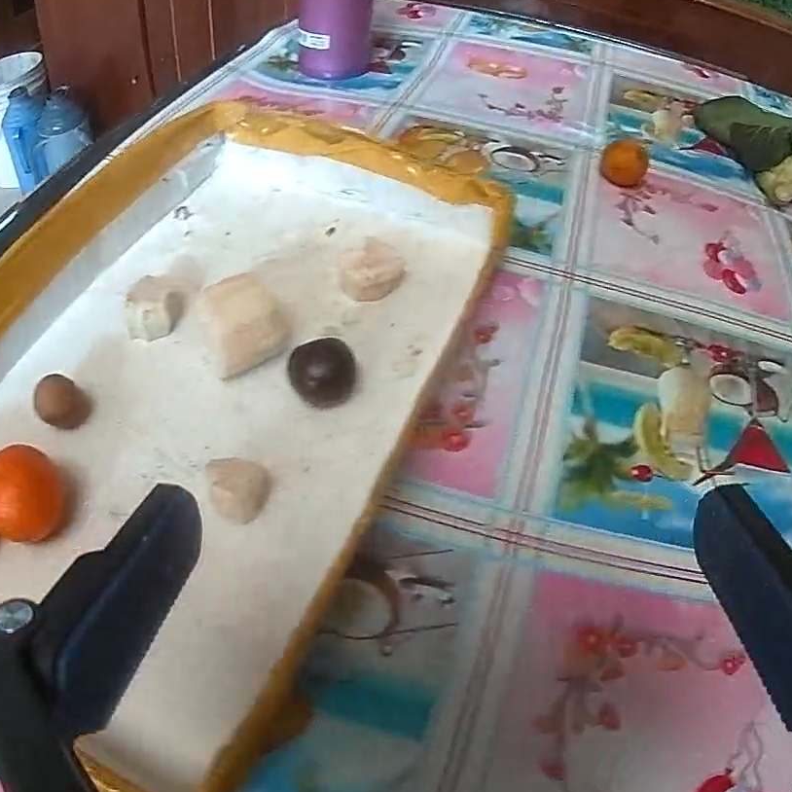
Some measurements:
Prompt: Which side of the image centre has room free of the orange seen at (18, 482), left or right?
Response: Right

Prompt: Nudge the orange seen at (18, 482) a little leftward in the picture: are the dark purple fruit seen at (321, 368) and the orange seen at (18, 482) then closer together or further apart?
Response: Further apart

